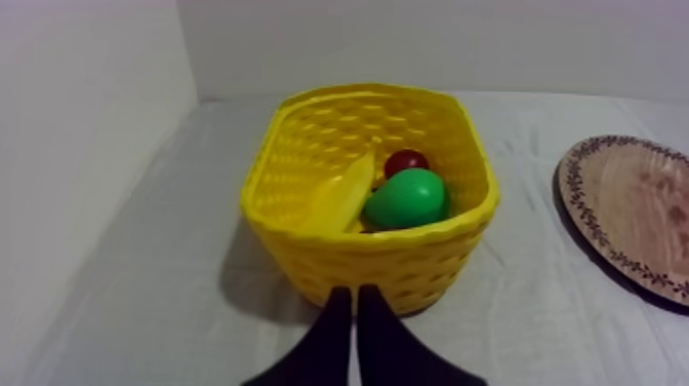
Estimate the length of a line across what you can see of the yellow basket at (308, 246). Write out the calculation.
Physical size ≈ 17.7 cm
Edge pixels: (245, 181), (495, 212)
Size in the image = √((495 − 245)² + (212 − 181)²) = 252 px
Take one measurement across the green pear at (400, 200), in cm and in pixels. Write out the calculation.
Physical size ≈ 7.8 cm
Edge pixels: (363, 210), (444, 189)
Size in the image = √((444 − 363)² + (210 − 189)²) = 84 px
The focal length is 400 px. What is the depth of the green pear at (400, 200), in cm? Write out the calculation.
Distance from the camera = focal length × physical size ÷ size in the image = 400 × 7.8 ÷ 84 = 37.1 cm
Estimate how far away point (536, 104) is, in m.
0.575
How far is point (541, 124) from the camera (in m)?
0.525
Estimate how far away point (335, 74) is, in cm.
64.8
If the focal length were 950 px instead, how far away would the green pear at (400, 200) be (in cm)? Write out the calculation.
Distance from the camera = focal length × physical size ÷ size in the image = 950 × 7.8 ÷ 84 = 88.2 cm
